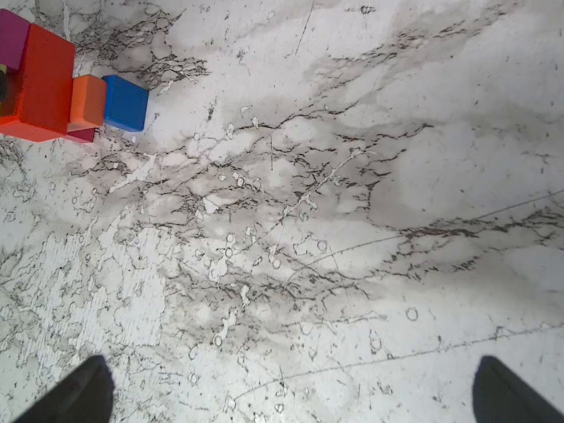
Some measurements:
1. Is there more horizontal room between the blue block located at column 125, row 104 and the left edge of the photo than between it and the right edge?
no
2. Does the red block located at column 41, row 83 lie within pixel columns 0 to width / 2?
yes
